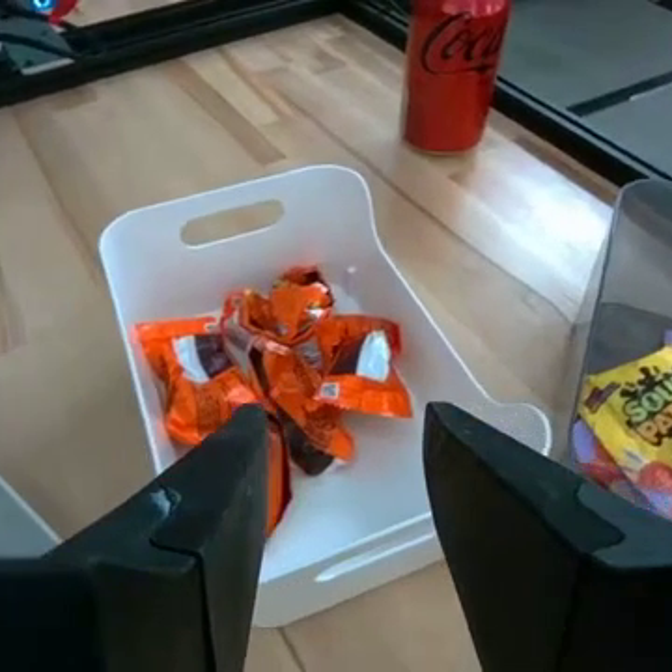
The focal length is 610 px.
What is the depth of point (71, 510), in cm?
28.5
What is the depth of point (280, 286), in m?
0.321
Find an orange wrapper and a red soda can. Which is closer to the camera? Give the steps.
Orange wrapper: pixel (208, 391), depth ≈ 29.4 cm
Red soda can: pixel (437, 118), depth ≈ 44.0 cm
Depths: 29.4 < 44.0
Closer to the camera: orange wrapper
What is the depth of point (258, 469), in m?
0.084
